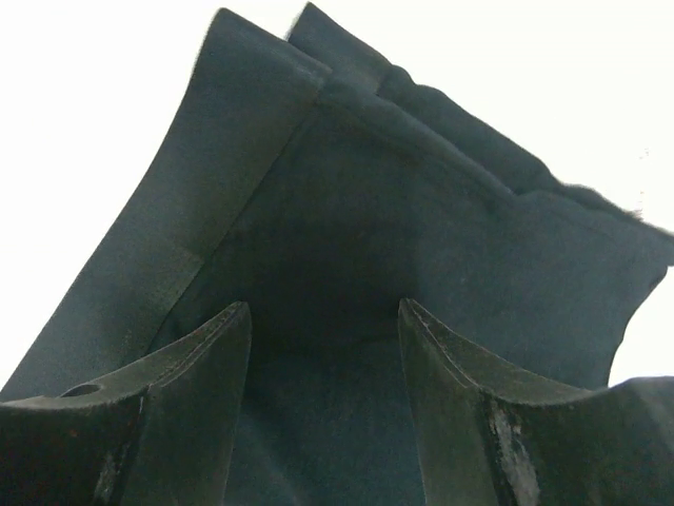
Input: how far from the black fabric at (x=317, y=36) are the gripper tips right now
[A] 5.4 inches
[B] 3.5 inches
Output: [B] 3.5 inches
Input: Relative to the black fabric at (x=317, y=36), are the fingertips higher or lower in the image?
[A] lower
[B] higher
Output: [A] lower
